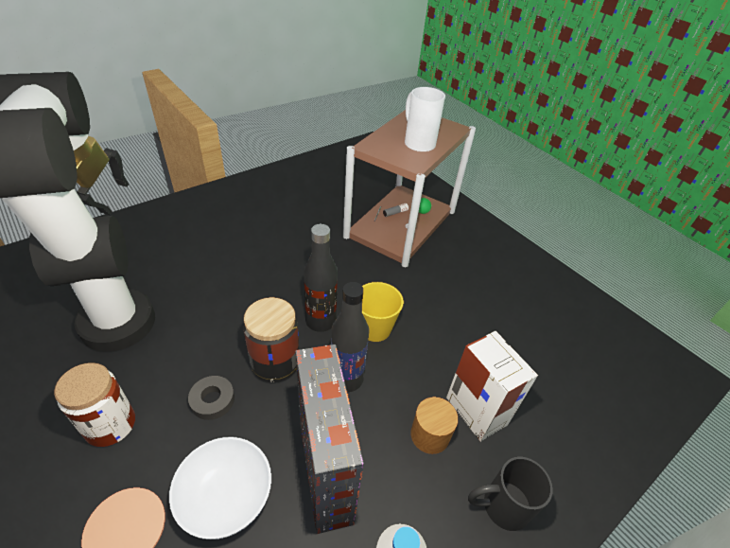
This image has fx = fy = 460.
From the camera's point of view, which is nearer: the mug at (424,117) or the cylinder at (433,425)?
=> The cylinder is nearer.
From the camera's point of view, which is nearer: the spot at pixel (455,141) or the coaster at (124,525)?
=> The coaster at (124,525) is nearer.
From the camera's point of view, which is nearer: the spot at pixel (642,407) or the bottle at (351,336)?
=> The bottle at (351,336) is nearer.
From the camera's point of view, which is nearer: the spot at pixel (552,220) or the spot at pixel (418,99)?
=> The spot at pixel (418,99) is nearer.
How long would a straight line from the cylinder at (433,425) to the spot at pixel (642,407) be in centimeters?
=> I'd say 41.1 cm.
Find the distance between the spot at pixel (209,349) and the camera. Answer in centimeters.
=> The spot at pixel (209,349) sits about 84.2 cm away.
Compute the depth of the spot at pixel (95,329) in camera coordinates. Answer in centimeters.
=> Estimated at 81.4 cm.
